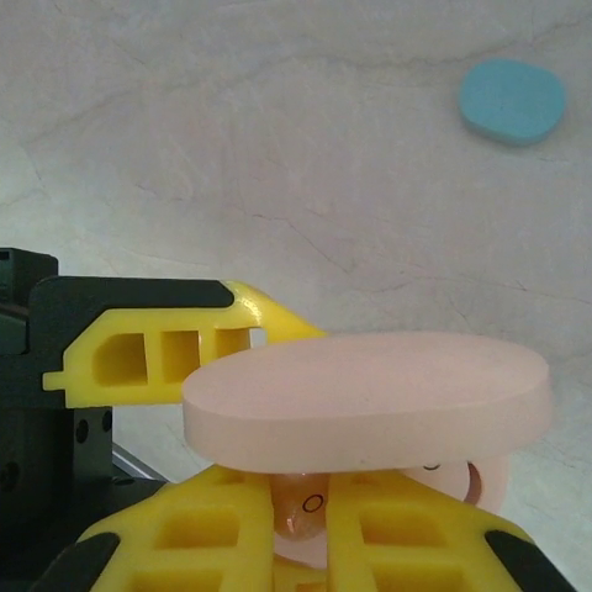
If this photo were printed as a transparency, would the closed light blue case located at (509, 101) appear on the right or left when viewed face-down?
Left
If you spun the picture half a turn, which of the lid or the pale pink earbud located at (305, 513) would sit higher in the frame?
The pale pink earbud
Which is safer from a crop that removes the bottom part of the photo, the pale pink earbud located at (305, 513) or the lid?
The lid
